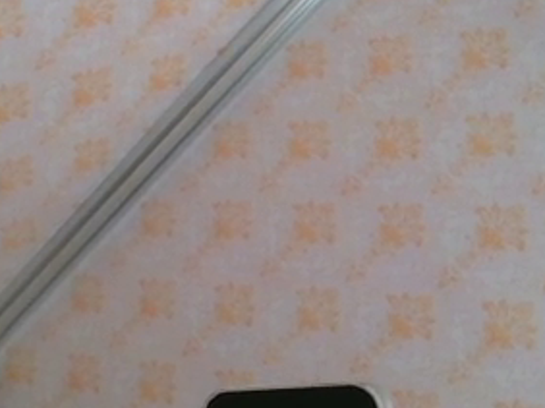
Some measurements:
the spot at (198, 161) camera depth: 34.8 inches
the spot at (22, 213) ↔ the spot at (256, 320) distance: 11.2 inches
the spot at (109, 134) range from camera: 33.1 inches
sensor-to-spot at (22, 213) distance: 32.6 inches
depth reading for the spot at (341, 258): 31.3 inches
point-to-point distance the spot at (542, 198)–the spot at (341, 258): 7.9 inches
